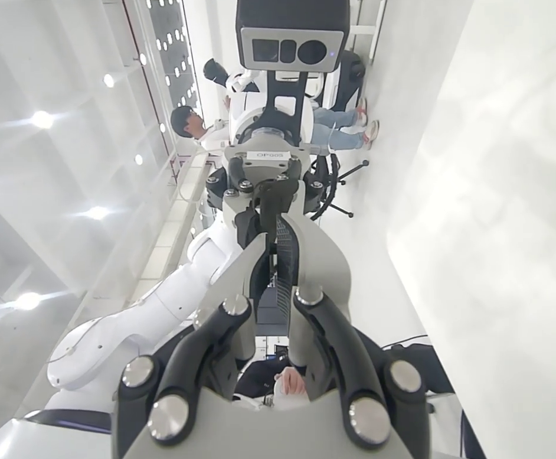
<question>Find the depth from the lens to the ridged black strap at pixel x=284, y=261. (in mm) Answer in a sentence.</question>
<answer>Along the camera's viewing axis, the ridged black strap at pixel x=284, y=261 is 115 millimeters out.</answer>
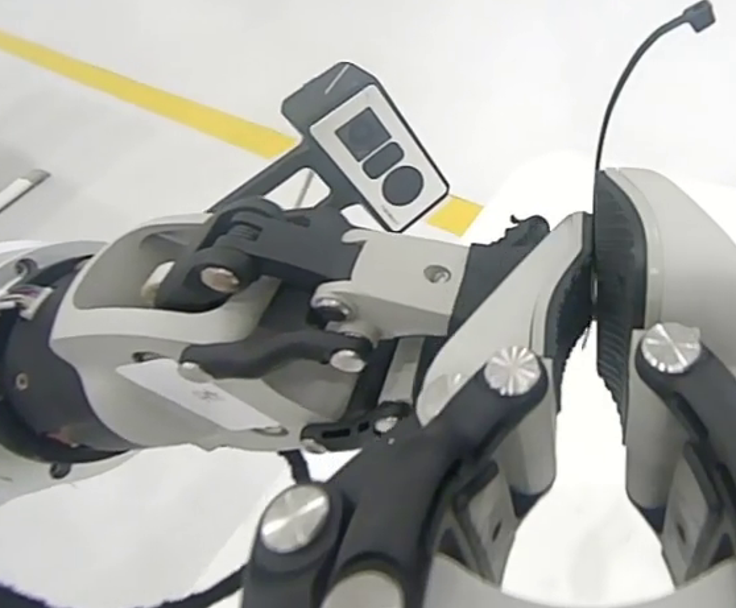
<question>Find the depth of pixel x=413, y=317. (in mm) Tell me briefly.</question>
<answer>Along the camera's viewing axis, pixel x=413, y=317 is 151 millimeters out.</answer>
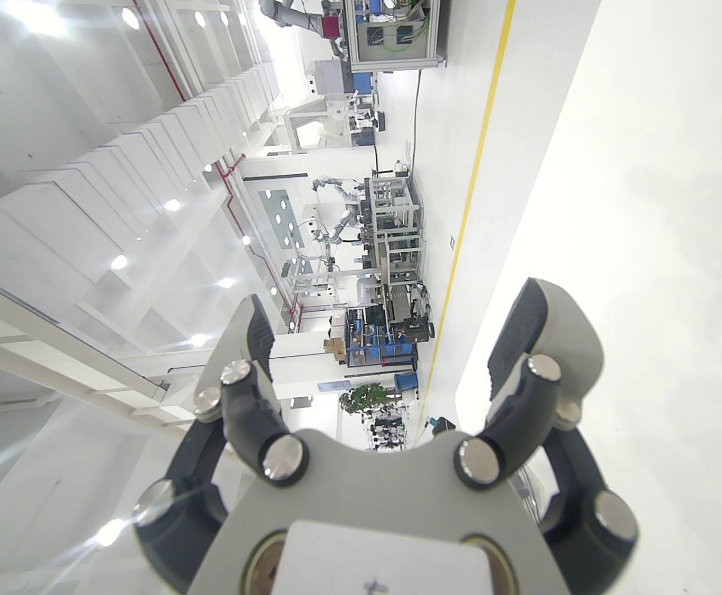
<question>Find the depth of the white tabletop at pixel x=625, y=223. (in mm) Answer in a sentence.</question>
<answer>Along the camera's viewing axis, the white tabletop at pixel x=625, y=223 is 195 millimeters out.</answer>
